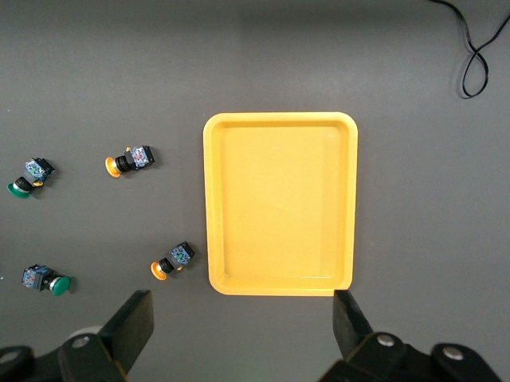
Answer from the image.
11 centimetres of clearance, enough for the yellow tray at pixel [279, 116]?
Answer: no
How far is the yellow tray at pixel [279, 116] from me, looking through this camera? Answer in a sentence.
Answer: The distance between the lens and the yellow tray at pixel [279, 116] is 0.522 metres.
